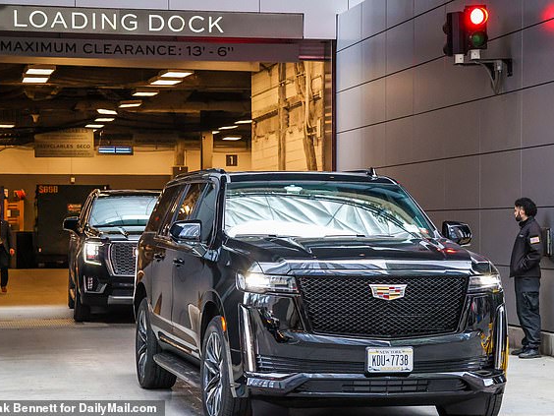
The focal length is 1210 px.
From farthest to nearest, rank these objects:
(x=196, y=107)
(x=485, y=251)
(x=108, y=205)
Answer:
1. (x=196, y=107)
2. (x=108, y=205)
3. (x=485, y=251)

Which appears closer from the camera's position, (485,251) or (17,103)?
(485,251)

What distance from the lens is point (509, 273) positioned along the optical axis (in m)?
14.8

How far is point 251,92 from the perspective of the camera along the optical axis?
28.1 meters

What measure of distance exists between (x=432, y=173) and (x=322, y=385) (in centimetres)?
1045

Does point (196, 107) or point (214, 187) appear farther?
point (196, 107)

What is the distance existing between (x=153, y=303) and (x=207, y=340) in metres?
2.29

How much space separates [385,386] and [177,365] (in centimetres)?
262

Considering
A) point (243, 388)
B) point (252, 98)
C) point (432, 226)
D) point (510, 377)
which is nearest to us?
point (243, 388)

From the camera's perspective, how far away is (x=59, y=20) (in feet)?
67.9

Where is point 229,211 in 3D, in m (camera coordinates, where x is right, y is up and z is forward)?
(-0.38, -0.03, 9.60)

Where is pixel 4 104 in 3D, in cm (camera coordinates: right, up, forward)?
(-851, 322, 3799)

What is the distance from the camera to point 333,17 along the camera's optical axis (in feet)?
73.4

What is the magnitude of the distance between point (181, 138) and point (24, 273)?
32.9ft

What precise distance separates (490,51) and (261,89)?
11.5m

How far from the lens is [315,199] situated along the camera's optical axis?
9.80 metres

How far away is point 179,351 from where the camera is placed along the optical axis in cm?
1021

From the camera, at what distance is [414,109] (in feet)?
62.1

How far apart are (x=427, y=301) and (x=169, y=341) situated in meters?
2.95

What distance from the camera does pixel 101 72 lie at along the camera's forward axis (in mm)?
30463

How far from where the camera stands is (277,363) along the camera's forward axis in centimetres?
810

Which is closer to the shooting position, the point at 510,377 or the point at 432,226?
the point at 432,226

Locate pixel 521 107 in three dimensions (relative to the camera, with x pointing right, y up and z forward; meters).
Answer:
(3.05, 1.25, 15.15)
